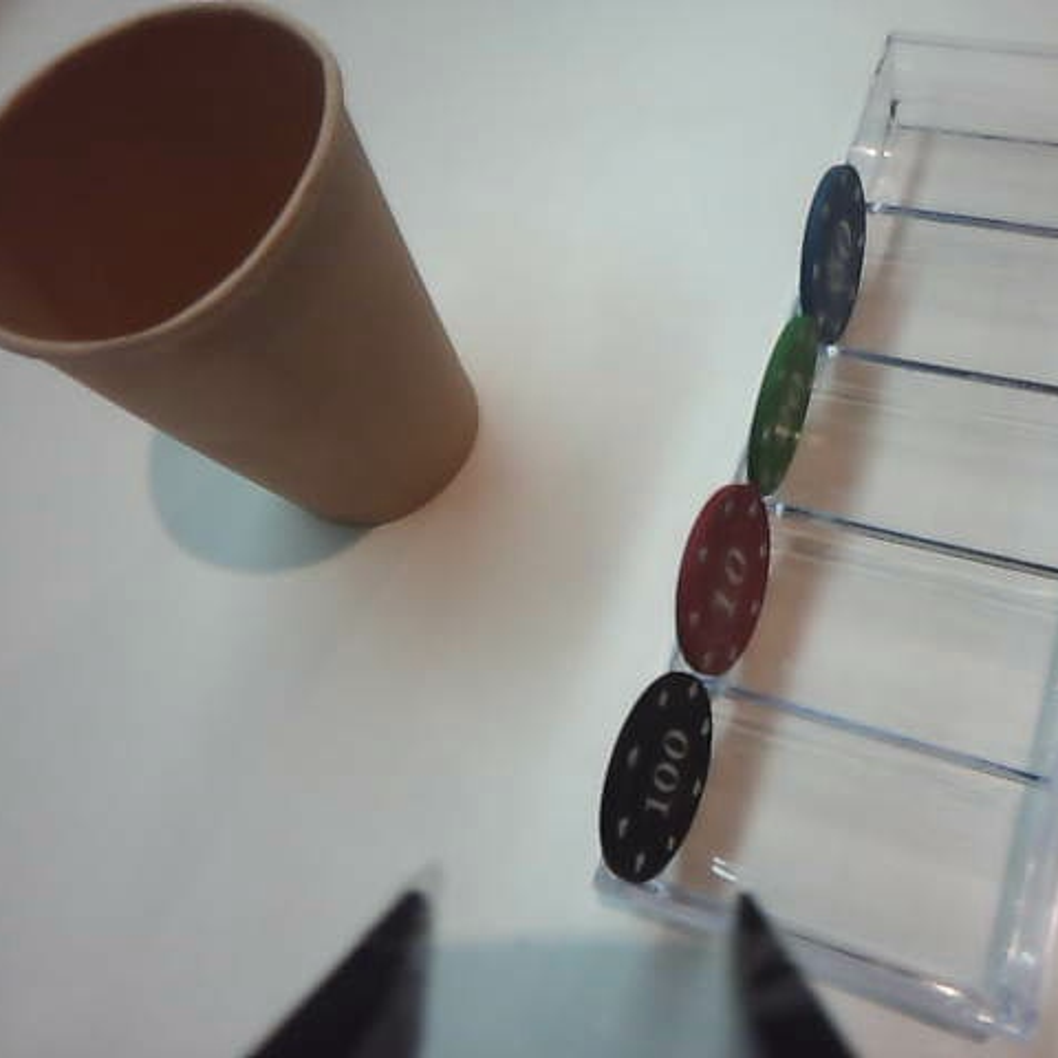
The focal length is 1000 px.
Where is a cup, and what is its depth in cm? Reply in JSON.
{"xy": [173, 225], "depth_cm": 21.1}
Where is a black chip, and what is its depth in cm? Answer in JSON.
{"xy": [657, 770], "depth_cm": 17.8}
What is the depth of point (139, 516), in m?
0.254
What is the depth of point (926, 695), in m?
0.201
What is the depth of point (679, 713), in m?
0.183
